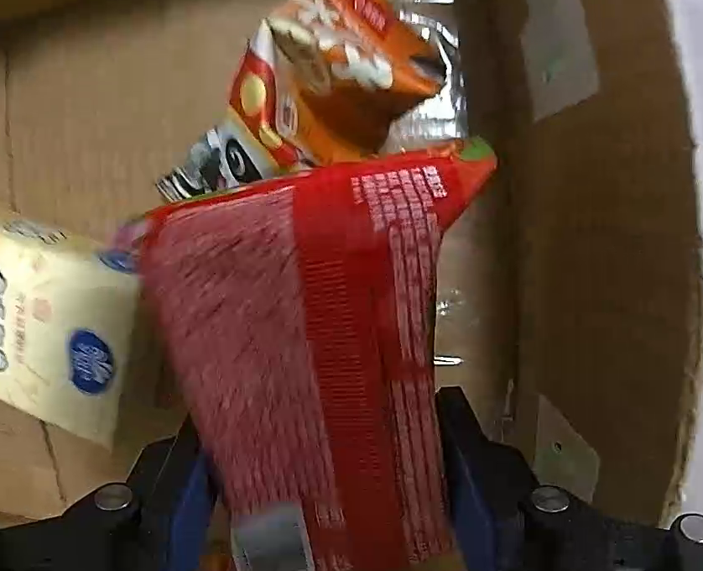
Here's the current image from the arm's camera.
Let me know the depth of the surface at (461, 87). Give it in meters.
Roughly 0.168 meters.
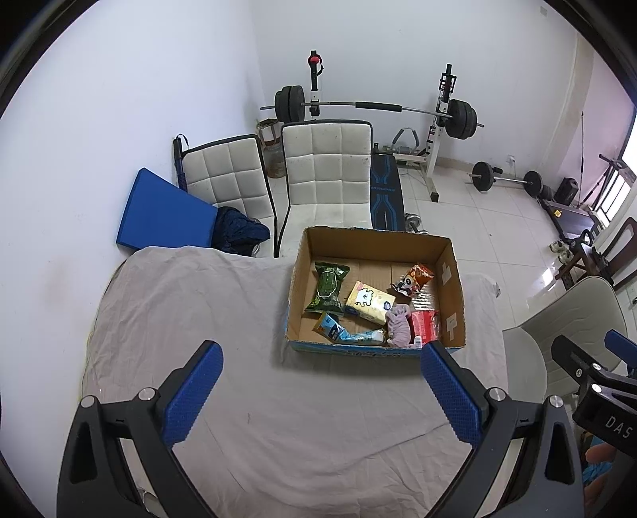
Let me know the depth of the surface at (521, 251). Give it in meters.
Roughly 1.479 meters.
